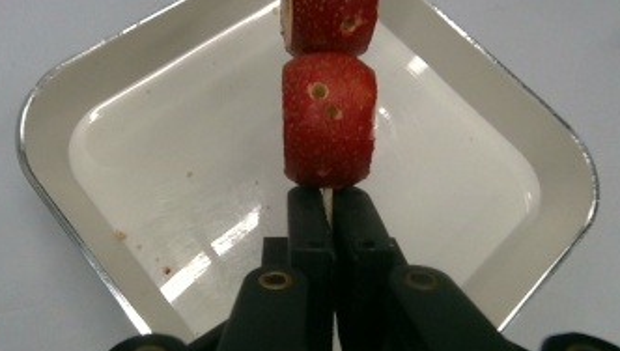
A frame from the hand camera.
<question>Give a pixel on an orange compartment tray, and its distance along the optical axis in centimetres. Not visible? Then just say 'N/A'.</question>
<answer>N/A</answer>
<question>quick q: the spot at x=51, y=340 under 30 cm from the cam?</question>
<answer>yes</answer>
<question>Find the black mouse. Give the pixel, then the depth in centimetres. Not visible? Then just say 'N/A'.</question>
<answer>N/A</answer>
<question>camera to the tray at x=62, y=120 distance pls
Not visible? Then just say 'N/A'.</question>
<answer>12.9 cm</answer>
